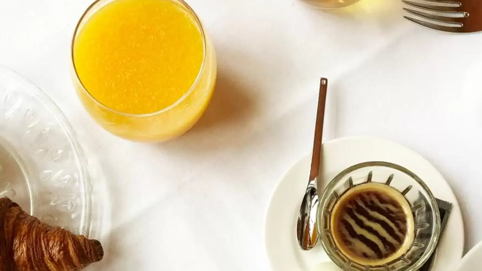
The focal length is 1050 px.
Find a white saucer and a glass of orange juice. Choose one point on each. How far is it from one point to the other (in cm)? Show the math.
White saucer: at (331, 166), depth ≈ 71.1 cm
Glass of orange juice: at (143, 63), depth ≈ 70.1 cm
Difference in the image plane ≈ 14.4 cm
Depth difference = 71.1 − 70.1 = 1.0 cm
Distance = √(difference in the image plane² + depth difference²) = √(14.4² + 1.0²) = 14.4 cm
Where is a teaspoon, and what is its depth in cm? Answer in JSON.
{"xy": [311, 188], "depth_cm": 70.4}
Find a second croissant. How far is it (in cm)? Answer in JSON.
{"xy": [10, 245], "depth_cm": 67.8}
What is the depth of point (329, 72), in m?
0.729
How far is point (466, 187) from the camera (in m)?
0.713
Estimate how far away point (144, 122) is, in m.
0.671
